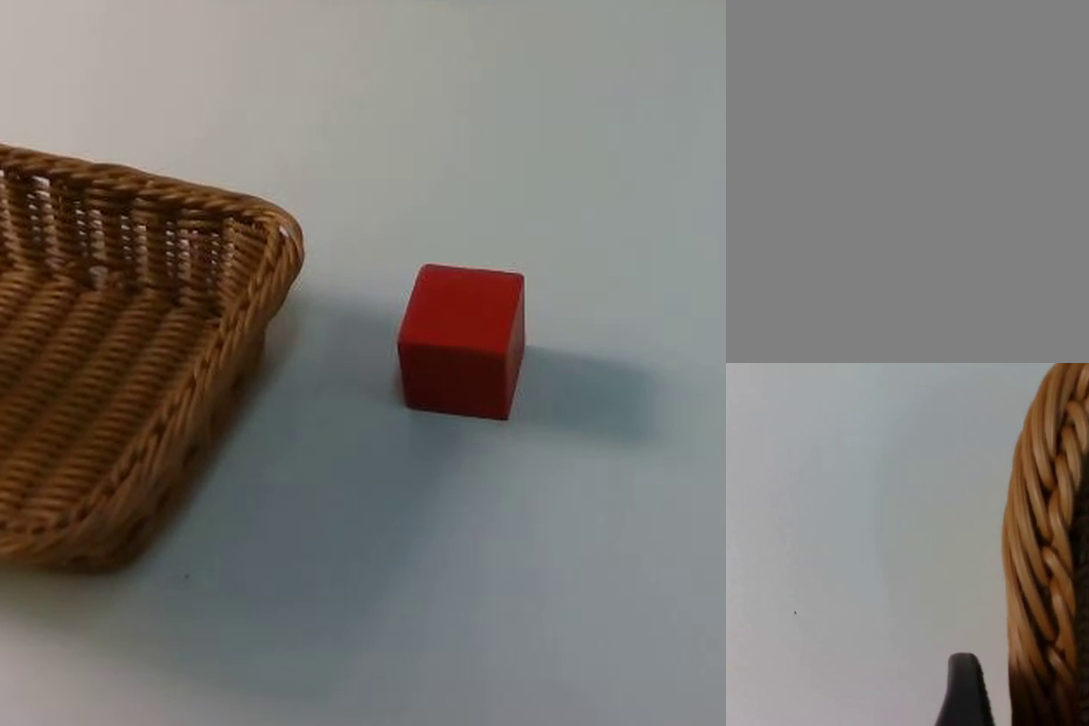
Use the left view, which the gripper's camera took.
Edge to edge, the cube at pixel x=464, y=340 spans 6 centimetres.
